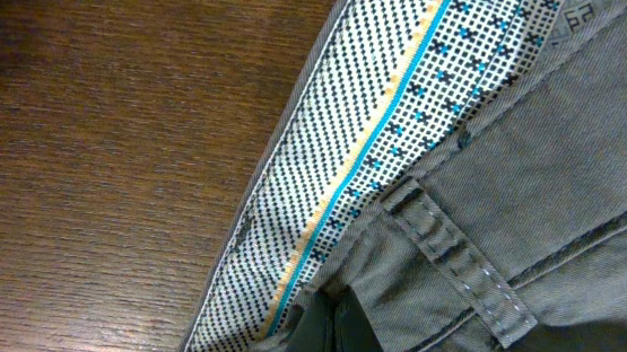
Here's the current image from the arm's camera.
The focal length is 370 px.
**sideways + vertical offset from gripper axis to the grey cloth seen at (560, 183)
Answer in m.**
Right: 0.059 meters, up: 0.029 meters

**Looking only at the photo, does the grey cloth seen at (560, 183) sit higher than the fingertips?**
Yes

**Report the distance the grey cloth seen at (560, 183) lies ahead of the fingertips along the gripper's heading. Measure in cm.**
About 1.4 centimeters

